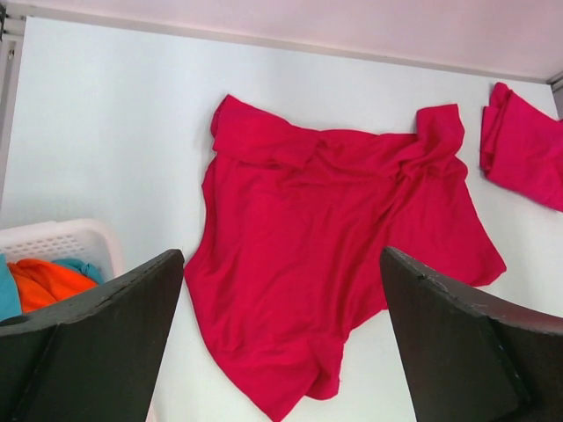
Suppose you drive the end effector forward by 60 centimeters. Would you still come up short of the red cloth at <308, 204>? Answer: No.
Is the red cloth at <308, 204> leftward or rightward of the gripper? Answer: Right.
